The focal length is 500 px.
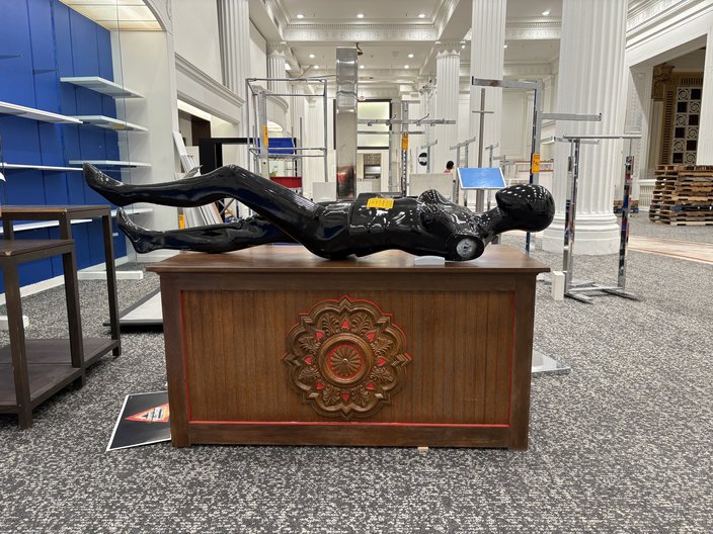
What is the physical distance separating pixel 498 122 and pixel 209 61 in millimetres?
6377

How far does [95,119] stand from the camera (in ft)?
17.8

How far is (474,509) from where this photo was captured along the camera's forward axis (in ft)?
4.92

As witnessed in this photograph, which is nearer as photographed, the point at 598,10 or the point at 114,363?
the point at 114,363

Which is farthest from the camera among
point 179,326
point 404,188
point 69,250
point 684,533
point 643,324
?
point 404,188

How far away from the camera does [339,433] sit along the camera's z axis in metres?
1.83

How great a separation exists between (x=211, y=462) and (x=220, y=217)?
2409mm

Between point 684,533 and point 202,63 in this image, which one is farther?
point 202,63

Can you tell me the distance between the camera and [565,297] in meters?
4.36

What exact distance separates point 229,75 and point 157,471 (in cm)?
1210

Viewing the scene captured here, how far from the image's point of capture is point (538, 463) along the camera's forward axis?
5.74ft

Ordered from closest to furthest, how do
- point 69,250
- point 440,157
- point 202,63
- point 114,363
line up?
point 69,250, point 114,363, point 202,63, point 440,157

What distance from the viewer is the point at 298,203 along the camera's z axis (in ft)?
5.87

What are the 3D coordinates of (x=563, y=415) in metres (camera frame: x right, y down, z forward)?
(0.89, 0.64, 2.14)

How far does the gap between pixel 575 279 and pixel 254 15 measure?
12.9 meters

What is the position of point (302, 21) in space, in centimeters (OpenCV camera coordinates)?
(-186, -841, 1709)

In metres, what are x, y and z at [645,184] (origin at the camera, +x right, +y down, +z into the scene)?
(9.34, -2.66, 16.11)

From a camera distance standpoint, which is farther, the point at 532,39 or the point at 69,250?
the point at 532,39

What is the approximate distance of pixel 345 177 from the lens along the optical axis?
3.25 m

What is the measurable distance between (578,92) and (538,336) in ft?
15.8

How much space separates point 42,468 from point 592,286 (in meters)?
4.36

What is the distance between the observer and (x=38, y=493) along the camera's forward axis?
1.59 meters

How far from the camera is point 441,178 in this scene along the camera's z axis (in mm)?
7078
